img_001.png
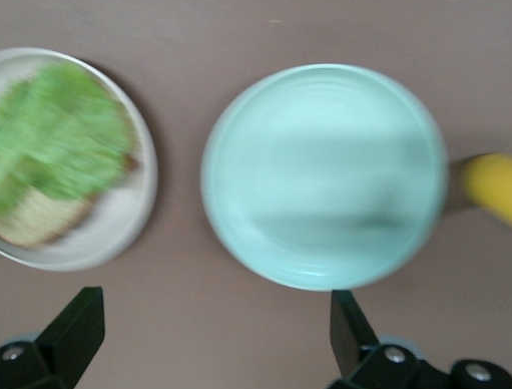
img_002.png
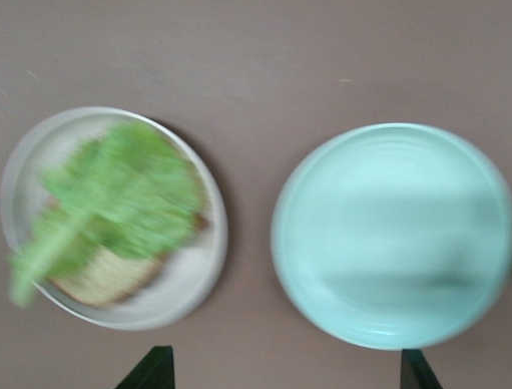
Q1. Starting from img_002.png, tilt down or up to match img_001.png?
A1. down

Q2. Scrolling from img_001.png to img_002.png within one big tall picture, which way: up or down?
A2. up

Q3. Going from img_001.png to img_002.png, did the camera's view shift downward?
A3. no

